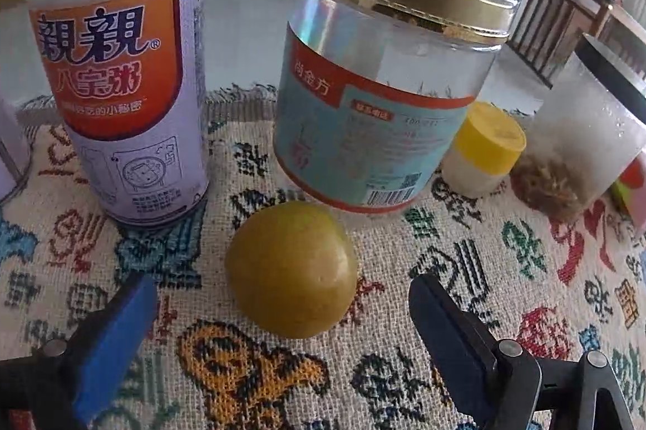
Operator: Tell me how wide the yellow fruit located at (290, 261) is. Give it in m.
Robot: Roughly 0.047 m.
